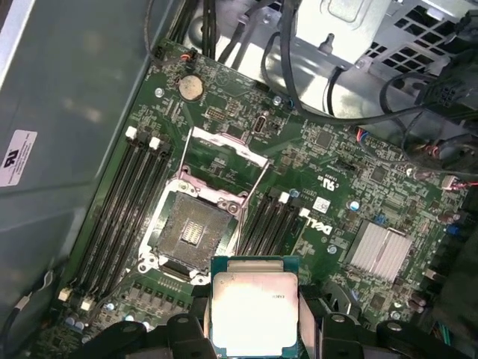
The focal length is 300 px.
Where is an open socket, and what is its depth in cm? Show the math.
Location: (190, 232)
Edge pixels: (162, 194), (240, 227)
Size in pixels = sqrt((240 - 162)**2 + (227 - 194)**2) = 85 px
Real size ~ 7.5 cm
Distance from the camera = focal length * real size / size in pixels = 300 * 7.5 / 85 = 26.5 cm
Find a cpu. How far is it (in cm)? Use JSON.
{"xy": [254, 310], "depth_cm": 14.3}
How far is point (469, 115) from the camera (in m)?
0.20
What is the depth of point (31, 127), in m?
0.15
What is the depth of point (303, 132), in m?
0.26
